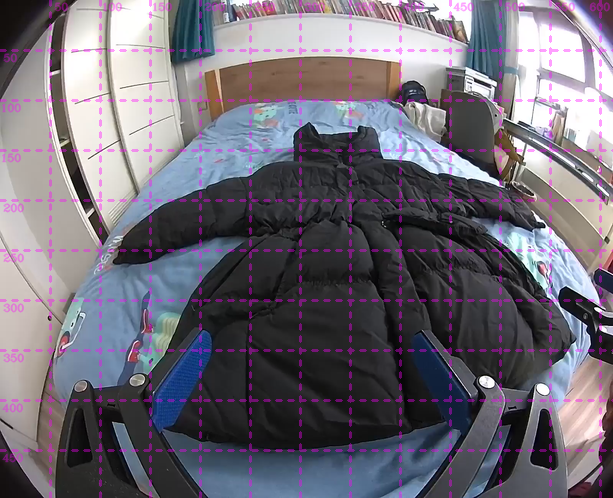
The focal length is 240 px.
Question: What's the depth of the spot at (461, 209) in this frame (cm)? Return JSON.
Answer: {"answer_cm": 41.7}

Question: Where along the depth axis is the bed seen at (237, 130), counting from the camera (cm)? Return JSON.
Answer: {"answer_cm": 121.4}

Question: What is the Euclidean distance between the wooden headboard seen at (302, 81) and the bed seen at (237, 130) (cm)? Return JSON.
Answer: {"answer_cm": 73.9}

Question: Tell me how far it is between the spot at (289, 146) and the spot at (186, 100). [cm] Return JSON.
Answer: {"answer_cm": 143.3}

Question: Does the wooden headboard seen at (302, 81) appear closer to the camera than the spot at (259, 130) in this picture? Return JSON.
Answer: {"answer": false}

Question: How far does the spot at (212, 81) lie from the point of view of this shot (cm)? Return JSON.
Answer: {"answer_cm": 132.9}

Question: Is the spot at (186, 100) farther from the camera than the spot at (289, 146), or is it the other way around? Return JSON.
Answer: {"answer": "spot at (186, 100)"}

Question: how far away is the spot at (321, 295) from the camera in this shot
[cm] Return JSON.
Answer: {"answer_cm": 27.1}

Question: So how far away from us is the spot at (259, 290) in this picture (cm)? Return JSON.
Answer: {"answer_cm": 29.3}

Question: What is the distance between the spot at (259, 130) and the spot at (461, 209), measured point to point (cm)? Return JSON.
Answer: {"answer_cm": 115.2}

